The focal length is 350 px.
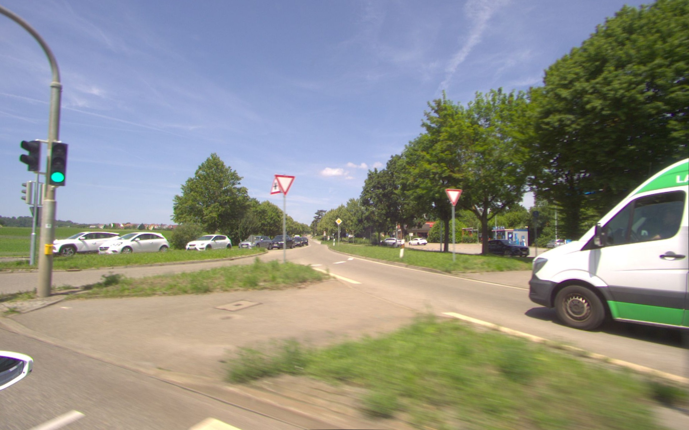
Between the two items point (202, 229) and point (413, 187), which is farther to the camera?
point (202, 229)

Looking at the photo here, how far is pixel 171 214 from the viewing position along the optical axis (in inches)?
1575

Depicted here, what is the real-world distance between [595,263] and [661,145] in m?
12.5

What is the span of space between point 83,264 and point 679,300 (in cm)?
1804

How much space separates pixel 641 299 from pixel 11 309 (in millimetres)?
9815

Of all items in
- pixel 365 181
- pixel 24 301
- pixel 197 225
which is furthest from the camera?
pixel 365 181

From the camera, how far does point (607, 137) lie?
14.7 metres

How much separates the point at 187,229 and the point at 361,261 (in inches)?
944

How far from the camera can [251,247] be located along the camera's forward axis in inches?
1087

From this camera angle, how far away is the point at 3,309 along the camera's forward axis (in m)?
6.04

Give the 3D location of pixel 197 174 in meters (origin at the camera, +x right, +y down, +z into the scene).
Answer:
(-17.36, -5.30, 41.51)

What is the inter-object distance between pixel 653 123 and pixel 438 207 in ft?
61.3

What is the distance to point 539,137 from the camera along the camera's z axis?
17.6 m

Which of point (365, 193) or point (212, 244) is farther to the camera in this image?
point (365, 193)

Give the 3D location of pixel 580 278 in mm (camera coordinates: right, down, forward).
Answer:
(3727, 873, 5588)

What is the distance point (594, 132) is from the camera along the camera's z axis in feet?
48.6

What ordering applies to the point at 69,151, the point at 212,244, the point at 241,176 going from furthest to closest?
the point at 241,176
the point at 212,244
the point at 69,151

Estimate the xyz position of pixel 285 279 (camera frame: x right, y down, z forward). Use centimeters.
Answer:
(-154, 144, 915)

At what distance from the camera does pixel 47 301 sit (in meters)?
6.80

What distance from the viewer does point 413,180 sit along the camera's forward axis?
27.3 meters

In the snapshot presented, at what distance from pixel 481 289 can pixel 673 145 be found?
32.8 feet

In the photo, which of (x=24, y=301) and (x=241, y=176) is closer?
(x=24, y=301)

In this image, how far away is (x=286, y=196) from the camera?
41.7 feet
